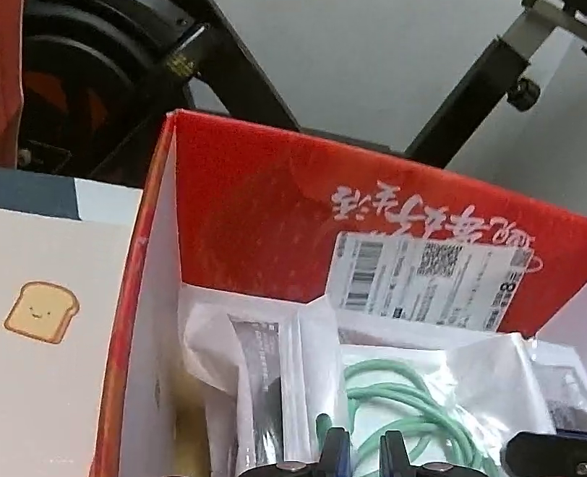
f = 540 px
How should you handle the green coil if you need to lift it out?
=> Grip several of its loops together and lift slowly so it doesn't snag or tangle.
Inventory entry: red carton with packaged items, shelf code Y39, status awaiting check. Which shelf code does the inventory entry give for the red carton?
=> The shelf code given is Y39.
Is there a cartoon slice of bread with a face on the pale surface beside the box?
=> Yes, there is.
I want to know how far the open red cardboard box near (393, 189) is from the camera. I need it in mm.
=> Looks like 289 millimeters.
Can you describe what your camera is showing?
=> An open red box holds a green coil and items in pale plastic wrapping, with a barcode label on its inner wall and black bars in the background.
